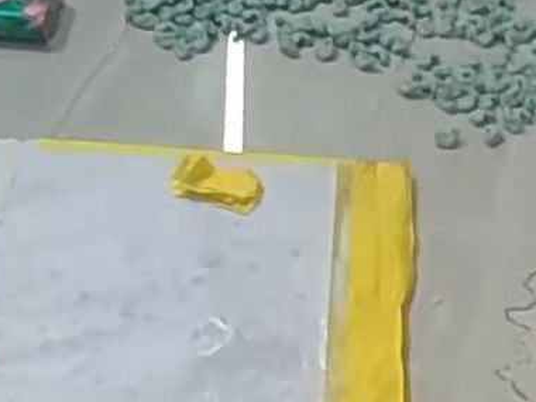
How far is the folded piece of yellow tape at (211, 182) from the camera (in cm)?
26.9
